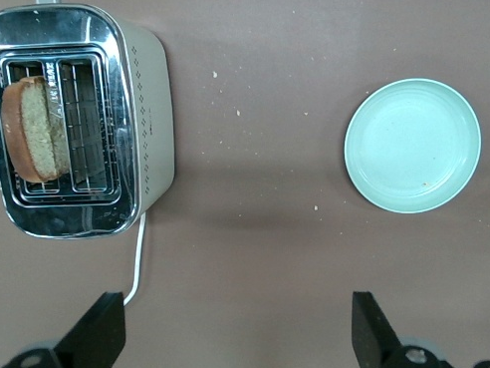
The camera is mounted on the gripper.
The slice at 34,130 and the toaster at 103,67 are 9.0 centimetres apart.
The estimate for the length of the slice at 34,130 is 10.2 centimetres.
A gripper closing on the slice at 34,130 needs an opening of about 6.1 centimetres.
